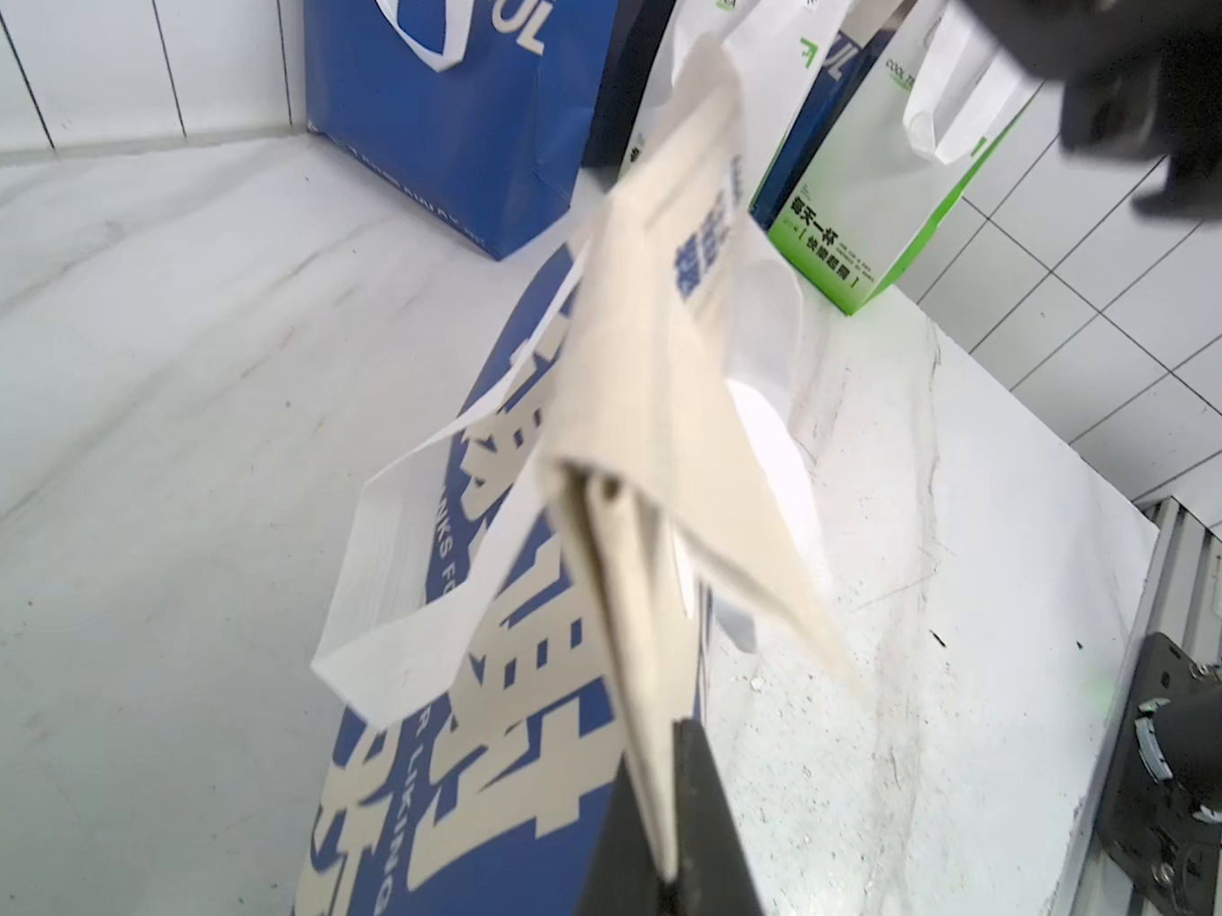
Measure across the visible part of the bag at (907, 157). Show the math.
Actual size ≈ 12.2 cm
Opposite edges: (842, 113), (960, 194)
Size in the image = √((960 − 842)² + (194 − 113)²) = 143 px
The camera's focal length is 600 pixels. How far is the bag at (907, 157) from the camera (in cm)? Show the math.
Distance from the camera = focal length × actual size / size in the image = 600 × 12.2 / 143 = 51.2 cm
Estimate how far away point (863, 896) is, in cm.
30.1
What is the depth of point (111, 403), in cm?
30.5
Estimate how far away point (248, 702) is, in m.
0.26
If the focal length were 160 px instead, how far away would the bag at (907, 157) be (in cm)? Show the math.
Distance from the camera = focal length × actual size / size in the image = 160 × 12.2 / 143 = 13.7 cm
